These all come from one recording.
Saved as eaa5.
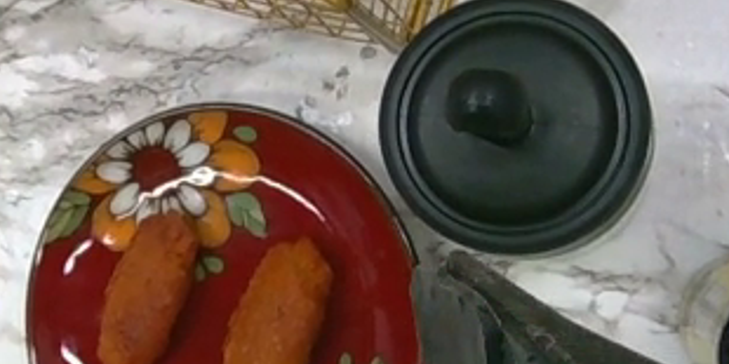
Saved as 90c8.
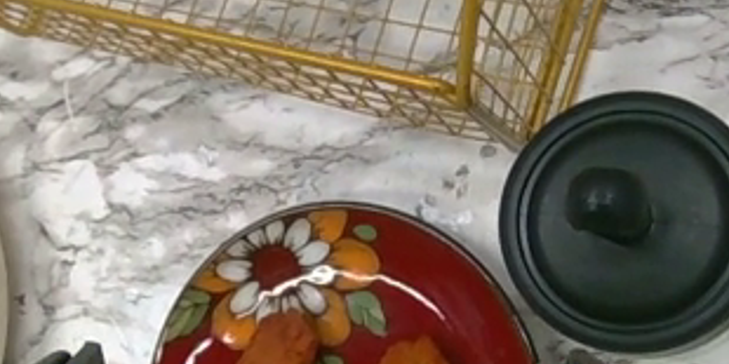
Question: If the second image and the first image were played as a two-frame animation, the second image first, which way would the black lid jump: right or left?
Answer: left

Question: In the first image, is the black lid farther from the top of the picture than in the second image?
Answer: no

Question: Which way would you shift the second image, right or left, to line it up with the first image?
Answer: left

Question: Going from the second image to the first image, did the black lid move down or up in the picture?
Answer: up

